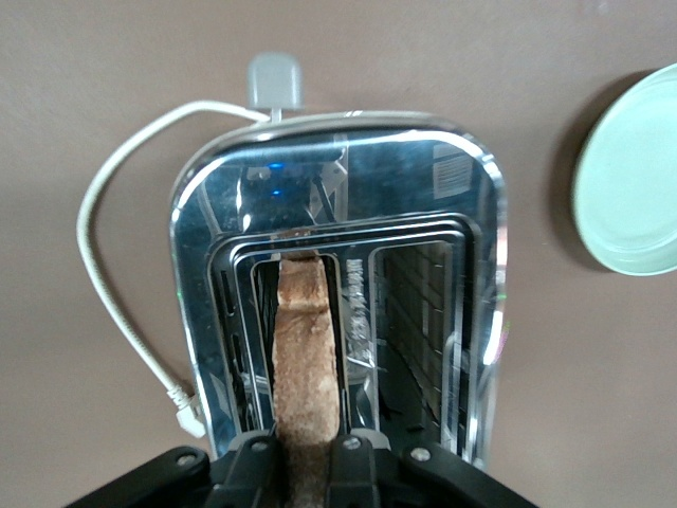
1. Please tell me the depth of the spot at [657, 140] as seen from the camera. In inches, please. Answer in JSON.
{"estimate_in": 15.1}
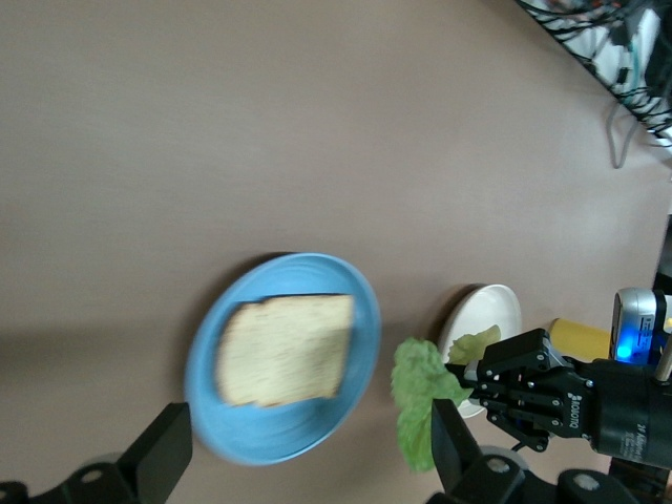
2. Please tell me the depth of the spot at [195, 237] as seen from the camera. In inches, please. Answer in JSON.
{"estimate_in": 12.8}
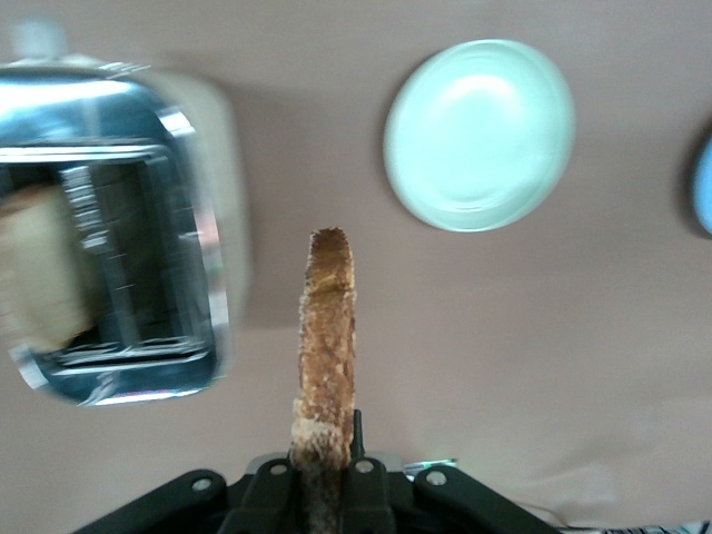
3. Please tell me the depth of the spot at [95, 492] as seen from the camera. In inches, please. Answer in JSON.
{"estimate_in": 24.1}
